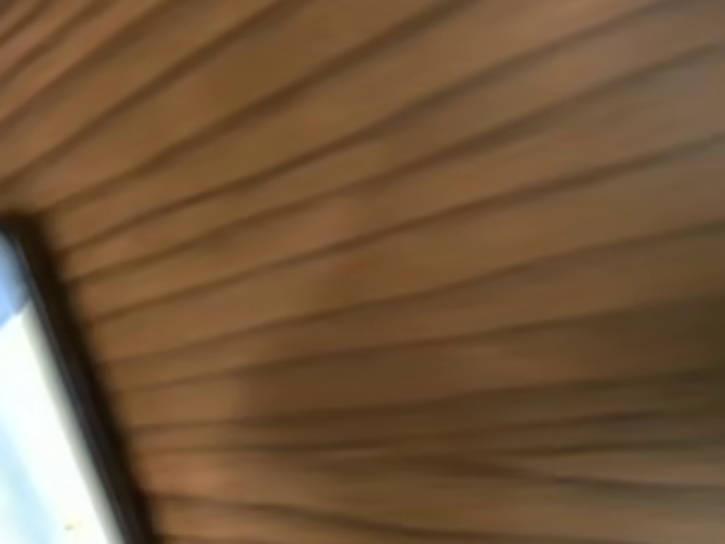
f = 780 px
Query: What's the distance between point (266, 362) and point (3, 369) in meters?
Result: I get 0.062 m.
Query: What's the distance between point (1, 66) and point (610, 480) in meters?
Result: I get 0.125 m.
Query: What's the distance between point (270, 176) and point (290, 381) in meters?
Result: I get 0.034 m.
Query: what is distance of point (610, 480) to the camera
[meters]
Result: About 0.103 m from the camera.
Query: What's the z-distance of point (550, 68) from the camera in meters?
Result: I'd say 0.092 m.
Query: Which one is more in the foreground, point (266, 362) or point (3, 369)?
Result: The nearer one is point (266, 362).
